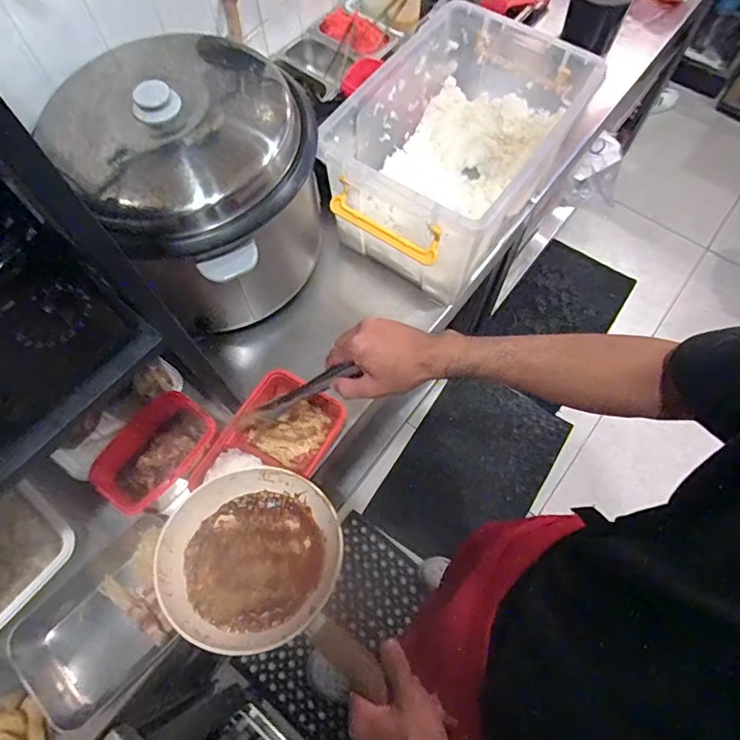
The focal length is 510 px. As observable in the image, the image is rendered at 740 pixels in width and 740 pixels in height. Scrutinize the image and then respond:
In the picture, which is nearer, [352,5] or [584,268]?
[352,5]

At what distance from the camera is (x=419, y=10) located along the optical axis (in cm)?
111.4

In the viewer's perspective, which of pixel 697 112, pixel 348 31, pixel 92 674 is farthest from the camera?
pixel 697 112

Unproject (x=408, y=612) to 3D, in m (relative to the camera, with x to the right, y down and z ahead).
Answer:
(0.110, 0.691, 1.445)

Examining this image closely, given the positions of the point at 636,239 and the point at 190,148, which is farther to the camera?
the point at 636,239

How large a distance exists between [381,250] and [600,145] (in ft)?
2.888

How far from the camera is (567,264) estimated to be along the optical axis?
1.871 meters

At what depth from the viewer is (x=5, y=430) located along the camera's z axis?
0.543 meters

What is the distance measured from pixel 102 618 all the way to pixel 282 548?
0.312m

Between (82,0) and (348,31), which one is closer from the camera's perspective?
(82,0)

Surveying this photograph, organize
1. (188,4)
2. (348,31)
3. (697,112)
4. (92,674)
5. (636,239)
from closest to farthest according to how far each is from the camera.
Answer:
1. (92,674)
2. (188,4)
3. (348,31)
4. (636,239)
5. (697,112)

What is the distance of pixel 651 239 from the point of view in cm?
188.5

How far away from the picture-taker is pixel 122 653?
0.693 m

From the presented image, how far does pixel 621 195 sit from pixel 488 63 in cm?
180.1

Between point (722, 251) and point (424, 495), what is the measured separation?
157.0 centimetres

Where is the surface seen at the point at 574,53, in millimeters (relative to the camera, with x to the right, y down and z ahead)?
(316, -491, 786)

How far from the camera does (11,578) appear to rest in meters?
0.660

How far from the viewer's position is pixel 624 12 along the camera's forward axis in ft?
3.734

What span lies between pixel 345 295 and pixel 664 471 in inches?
46.32

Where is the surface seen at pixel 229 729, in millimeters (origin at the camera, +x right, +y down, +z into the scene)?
(-311, 795, 1122)

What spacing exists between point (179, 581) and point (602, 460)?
142.5cm

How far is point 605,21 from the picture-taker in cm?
119.9

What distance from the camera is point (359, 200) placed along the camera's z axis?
758mm
